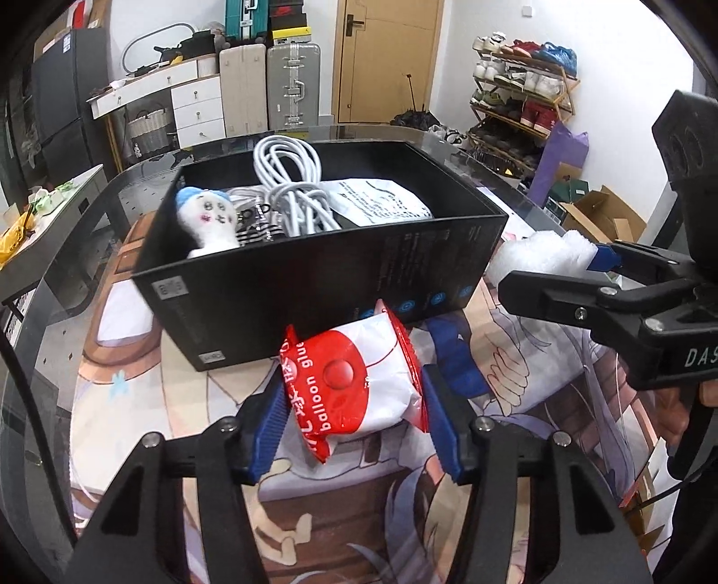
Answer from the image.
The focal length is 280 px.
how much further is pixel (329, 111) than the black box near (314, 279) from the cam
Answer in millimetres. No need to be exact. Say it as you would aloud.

One thousand eight hundred sixty-nine millimetres.

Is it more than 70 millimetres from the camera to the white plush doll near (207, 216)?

Yes.

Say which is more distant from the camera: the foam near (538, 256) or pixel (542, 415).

Pixel (542, 415).

